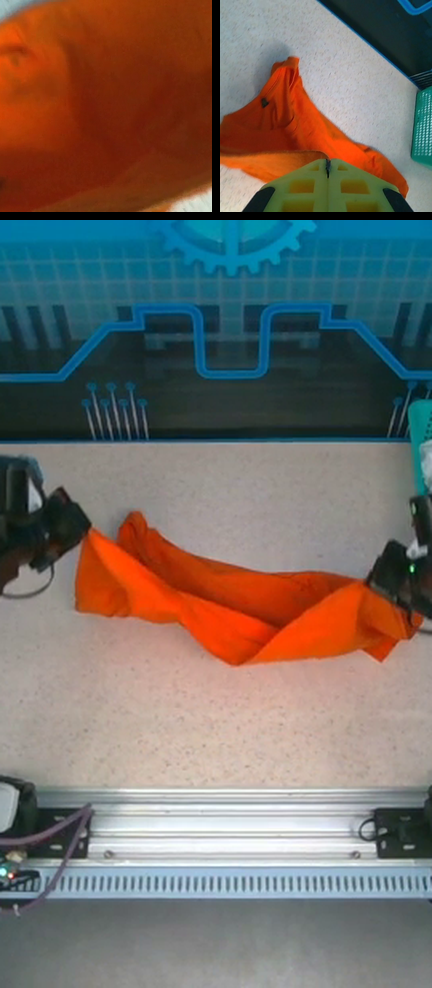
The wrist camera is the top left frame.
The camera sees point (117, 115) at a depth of 273 mm.
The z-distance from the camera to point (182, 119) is 257 mm.
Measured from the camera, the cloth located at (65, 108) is 284 mm away.
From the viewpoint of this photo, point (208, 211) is 266 mm away.
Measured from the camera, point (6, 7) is 309 mm away.
